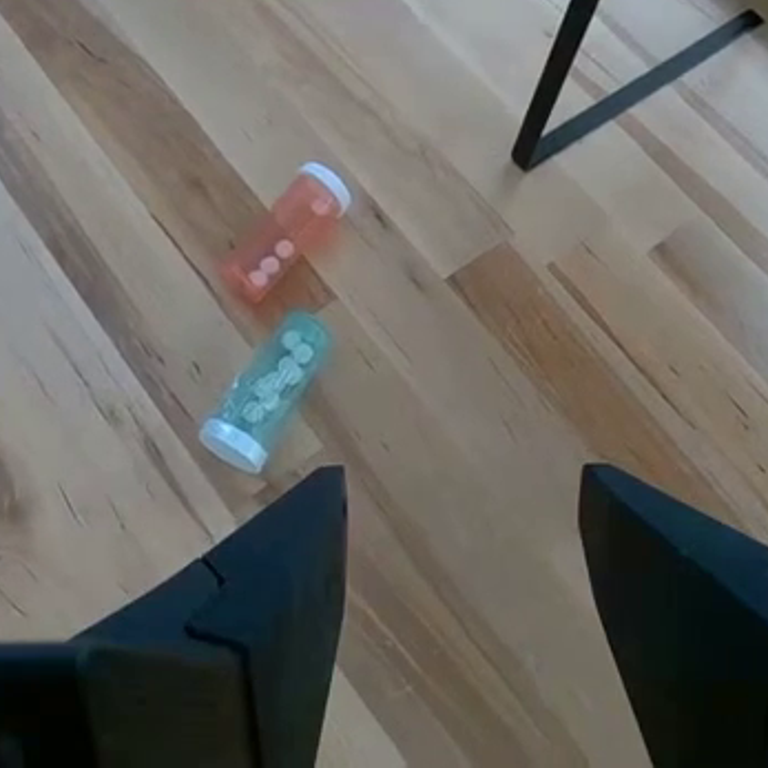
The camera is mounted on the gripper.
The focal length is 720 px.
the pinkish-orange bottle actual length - 0.06 m.
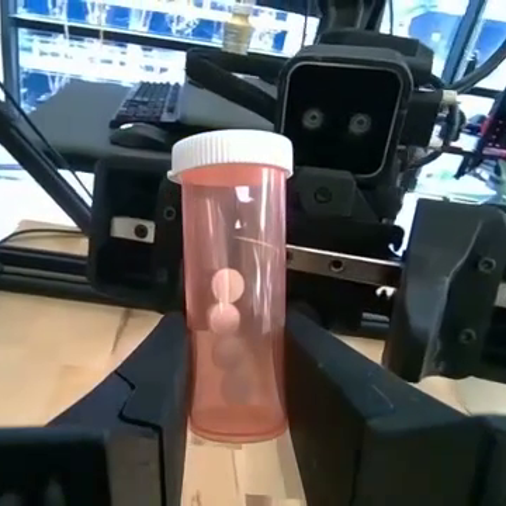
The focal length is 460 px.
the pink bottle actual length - 0.06 m.
